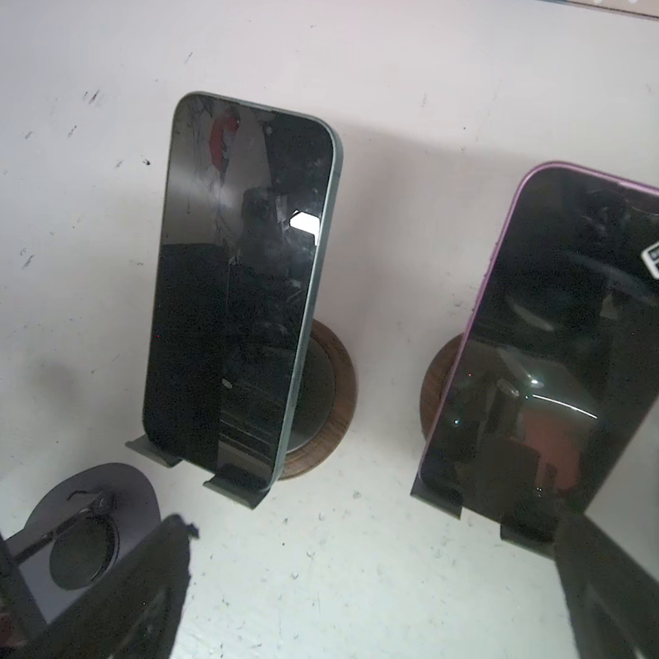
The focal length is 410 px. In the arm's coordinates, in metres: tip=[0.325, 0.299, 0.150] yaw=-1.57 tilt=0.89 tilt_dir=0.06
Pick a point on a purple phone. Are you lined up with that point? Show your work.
Purple phone: at (581, 330)
Spot straight below the gripper: (393, 513)
Gap right in the picture ≈ 0.072 m
Gap up in the picture ≈ 0.058 m
Picture right, in the arm's axes = (cos(yaw), sin(yaw)) = (cos(-1.57), sin(-1.57)) = (0.001, -1.000)
Picture up, in the arm's axes = (-sin(yaw), cos(yaw)) = (1.000, 0.001)
Move = gap right * picture right + gap up * picture up = 0.072 * (0.001, -1.000) + 0.058 * (1.000, 0.001) = (0.058, -0.072) m
Goal = tip + move = (0.325, 0.299) + (0.058, -0.072) = (0.383, 0.227) m
Distance to move = sqrt(0.058^2 + (-0.072)^2) = 0.092 m
Lined up (within 0.02 m)? 0.092 >= 0.02, so no
